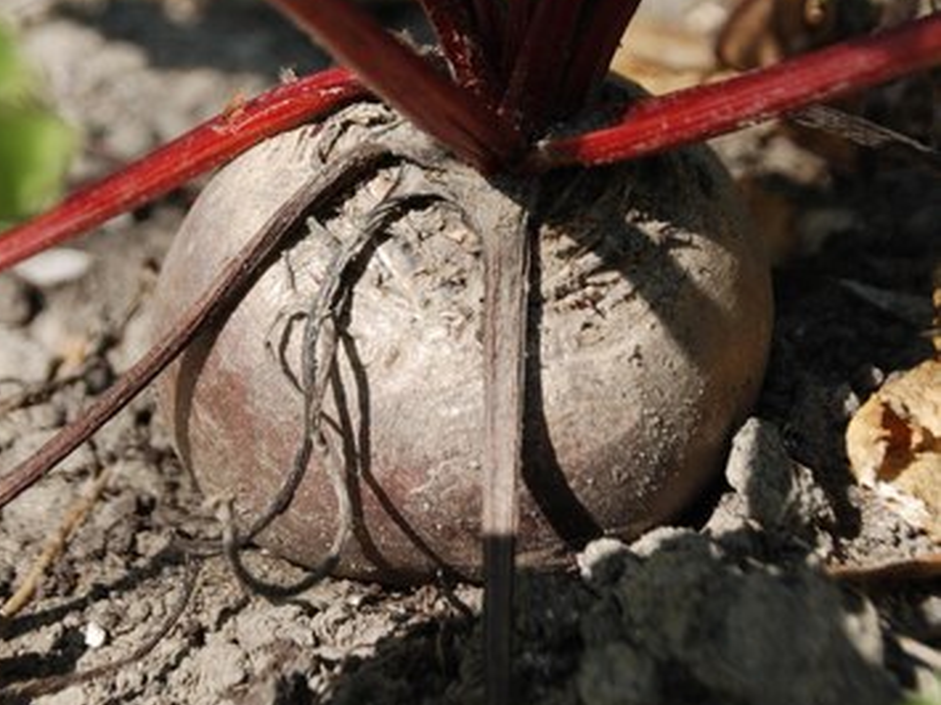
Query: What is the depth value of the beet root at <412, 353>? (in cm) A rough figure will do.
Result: ~38 cm.
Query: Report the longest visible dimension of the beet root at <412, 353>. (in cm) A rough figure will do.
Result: ~9 cm.
